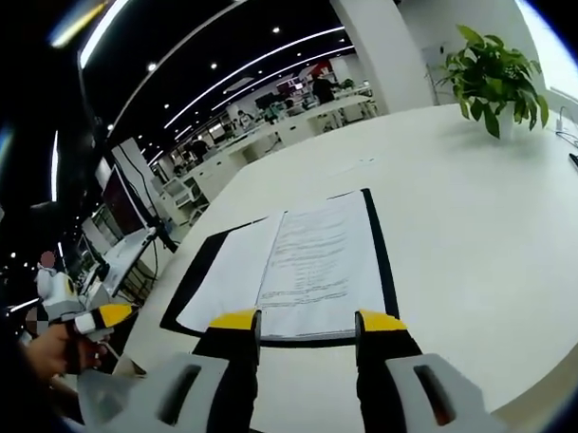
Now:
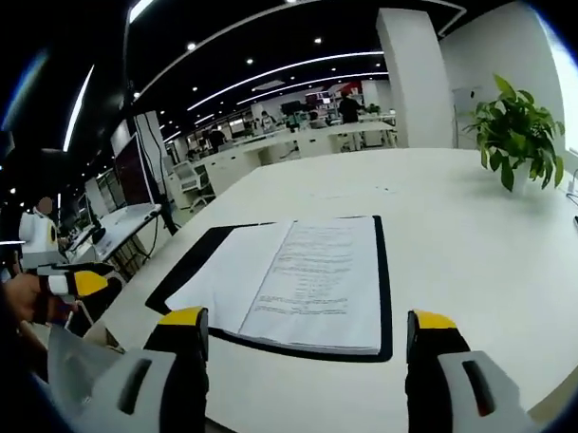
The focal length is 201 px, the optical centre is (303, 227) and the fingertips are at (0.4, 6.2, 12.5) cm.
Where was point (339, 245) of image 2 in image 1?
[331, 226]
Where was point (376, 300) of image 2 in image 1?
[375, 273]
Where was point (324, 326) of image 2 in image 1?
[326, 311]
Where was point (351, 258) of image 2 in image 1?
[345, 237]
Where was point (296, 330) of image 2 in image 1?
[300, 321]
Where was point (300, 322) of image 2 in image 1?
[303, 312]
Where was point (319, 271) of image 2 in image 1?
[315, 256]
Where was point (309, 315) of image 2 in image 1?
[311, 303]
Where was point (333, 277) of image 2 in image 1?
[330, 260]
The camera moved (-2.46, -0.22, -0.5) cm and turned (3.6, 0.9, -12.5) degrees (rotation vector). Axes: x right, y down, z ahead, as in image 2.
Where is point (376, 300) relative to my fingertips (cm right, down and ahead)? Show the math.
Same point in image 1: (375, 273)
Lens distortion: too large to triangulate
Depth ~ 23.8 cm
Right of the camera ~ 9.5 cm
Down from the camera ~ 9.5 cm
From the fingertips = (right, down, depth) - fingertips = (9.5, 9.5, 23.8) - (0.4, 6.2, 12.5) = (9.1, 3.3, 11.3) cm
Between the fingers? no
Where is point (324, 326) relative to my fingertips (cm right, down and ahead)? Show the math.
Same point in image 1: (326, 311)
Lens distortion: too large to triangulate
Depth ~ 22.4 cm
Right of the camera ~ 2.5 cm
Down from the camera ~ 12.1 cm
From the fingertips = (right, down, depth) - fingertips = (2.5, 12.1, 22.4) - (0.4, 6.2, 12.5) = (2.1, 5.9, 9.9) cm
Between the fingers? no
